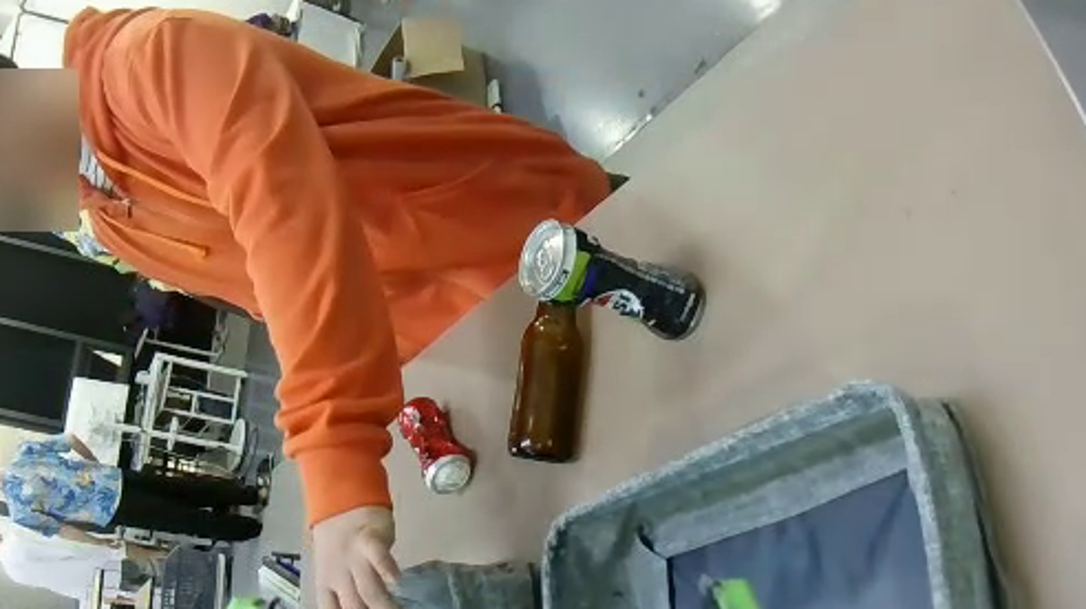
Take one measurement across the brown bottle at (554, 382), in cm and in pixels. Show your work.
Real size ≈ 5.7 cm
Endpoints: (516, 377), (582, 386)
Size in pixels = √((582 - 516)² + (386 - 377)²) = 67 px
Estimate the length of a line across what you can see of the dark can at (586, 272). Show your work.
Real size ≈ 13.9 cm
Endpoints: (522, 251), (700, 310)
Size in pixels = √((700 - 522)² + (310 - 251)²) = 188 px
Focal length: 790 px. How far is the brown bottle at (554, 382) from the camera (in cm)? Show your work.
Distance = focal length × real size / size in pixels = 790 × 5.7 / 67 = 67.2 cm
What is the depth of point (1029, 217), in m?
0.349
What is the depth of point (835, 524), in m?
0.422
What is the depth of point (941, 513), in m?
0.302
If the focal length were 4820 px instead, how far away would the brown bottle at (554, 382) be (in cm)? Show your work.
Distance = focal length × real size / size in pixels = 4820 × 5.7 / 67 = 410.1 cm
